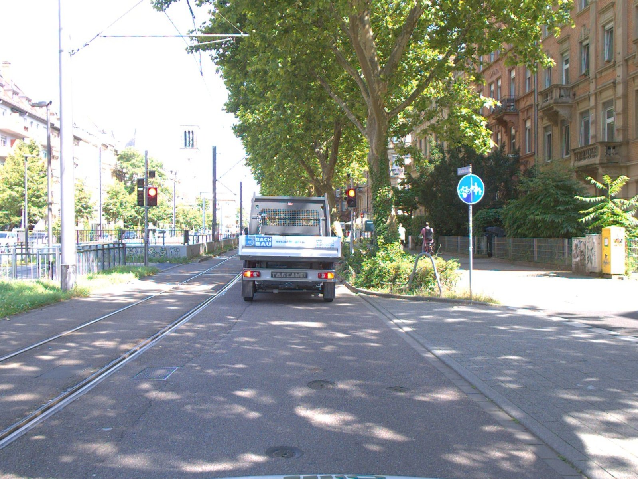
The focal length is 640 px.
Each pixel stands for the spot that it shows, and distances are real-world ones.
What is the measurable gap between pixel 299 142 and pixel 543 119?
15.0m

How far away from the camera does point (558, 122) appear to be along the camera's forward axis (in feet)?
118

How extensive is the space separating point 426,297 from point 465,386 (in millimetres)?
7321

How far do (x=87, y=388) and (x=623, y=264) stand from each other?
50.6 ft

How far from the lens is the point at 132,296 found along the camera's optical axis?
15.0 metres

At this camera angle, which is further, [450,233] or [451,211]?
[450,233]

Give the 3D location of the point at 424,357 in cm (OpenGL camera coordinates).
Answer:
(132, -140, -810)

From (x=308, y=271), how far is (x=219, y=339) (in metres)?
4.48

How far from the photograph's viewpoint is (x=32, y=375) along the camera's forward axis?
21.8 feet

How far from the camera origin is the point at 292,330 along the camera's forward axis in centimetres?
1018

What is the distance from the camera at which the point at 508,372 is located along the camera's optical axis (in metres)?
7.06

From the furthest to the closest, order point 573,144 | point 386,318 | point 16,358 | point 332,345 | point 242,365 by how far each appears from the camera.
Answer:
point 573,144 > point 386,318 > point 332,345 > point 16,358 > point 242,365

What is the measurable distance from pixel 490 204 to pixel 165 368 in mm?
30938

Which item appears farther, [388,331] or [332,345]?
[388,331]

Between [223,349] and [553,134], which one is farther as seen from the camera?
[553,134]

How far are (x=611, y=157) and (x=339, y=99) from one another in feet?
40.8

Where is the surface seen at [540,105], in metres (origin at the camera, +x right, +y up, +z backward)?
(12.22, 7.06, -35.91)

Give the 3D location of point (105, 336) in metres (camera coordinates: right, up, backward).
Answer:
(-3.06, -1.33, -9.17)

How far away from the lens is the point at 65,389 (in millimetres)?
6111

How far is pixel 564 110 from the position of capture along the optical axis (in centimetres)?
3425

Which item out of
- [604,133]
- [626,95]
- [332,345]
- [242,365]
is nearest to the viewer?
[242,365]

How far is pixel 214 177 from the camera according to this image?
44.8 m

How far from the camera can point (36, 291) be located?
581 inches
